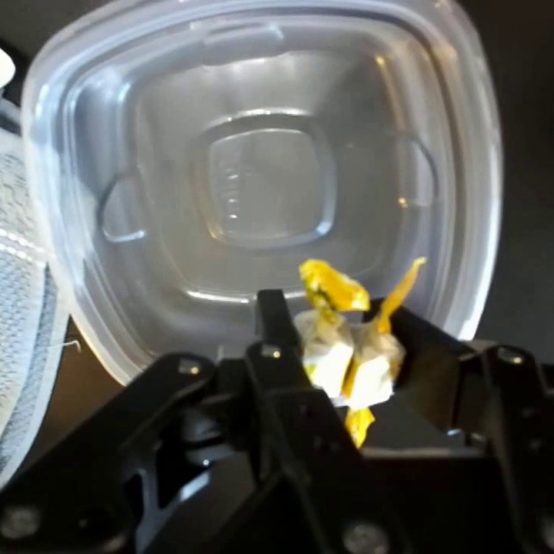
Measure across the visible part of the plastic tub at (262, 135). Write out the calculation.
Actual size ≈ 17.3 cm
Edge pixels: (35, 203), (499, 142)
Size in the image = √((499 − 35)² + (203 − 142)²) = 468 px
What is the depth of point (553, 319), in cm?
27.8
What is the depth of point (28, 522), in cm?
8.0
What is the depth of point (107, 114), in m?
0.242
